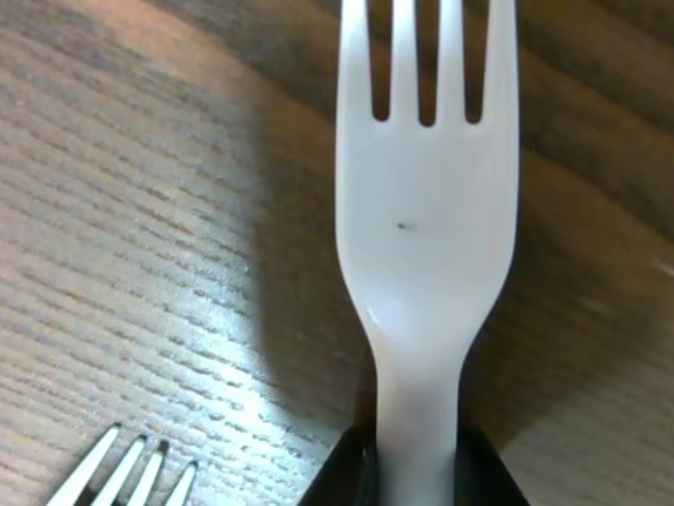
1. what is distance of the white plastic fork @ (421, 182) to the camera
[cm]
7.6
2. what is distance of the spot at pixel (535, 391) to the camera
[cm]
8.7
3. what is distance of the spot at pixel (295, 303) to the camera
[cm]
8.9
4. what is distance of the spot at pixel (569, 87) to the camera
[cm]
7.1
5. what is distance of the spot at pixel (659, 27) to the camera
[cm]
6.7
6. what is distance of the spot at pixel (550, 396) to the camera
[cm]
8.7
